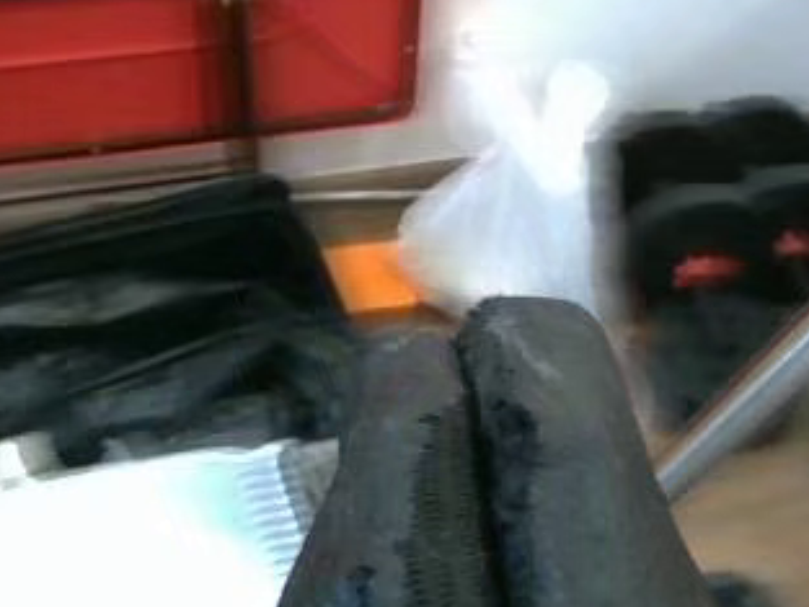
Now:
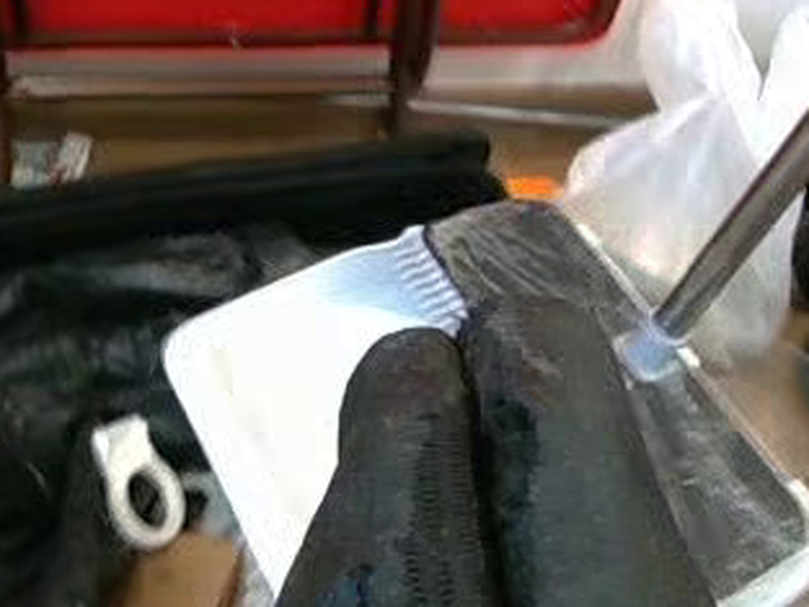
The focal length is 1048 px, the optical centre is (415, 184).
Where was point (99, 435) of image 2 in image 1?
out of view
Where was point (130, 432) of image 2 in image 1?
[2, 449]
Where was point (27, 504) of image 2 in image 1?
out of view
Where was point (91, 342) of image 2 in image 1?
out of view
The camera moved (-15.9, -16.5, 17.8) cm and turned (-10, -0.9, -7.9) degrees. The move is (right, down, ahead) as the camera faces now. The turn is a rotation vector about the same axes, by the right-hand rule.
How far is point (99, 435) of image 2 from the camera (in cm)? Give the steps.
Match in image 1: out of view, so can't triangulate
Estimated depth ~ 77.1 cm
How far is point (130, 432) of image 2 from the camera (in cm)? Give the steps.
Match in image 1: (2, 449)
Lens distortion: small
Without the rotation = (2, 449) rotated by (10, 0.9, 7.9) degrees = (11, 205)
Shift in y = 205 - 432 = -227 px
Pixels from centre = 205 - 184 = 21 px
Depth = (focal length * move down - pixels from centre * move ahead) / shift = (1048 * (-16.5) - 21 * 17.8) / (-227) = (-17292 - 373.8) / (-227) = -17665.8 / (-227) = 77.8 cm
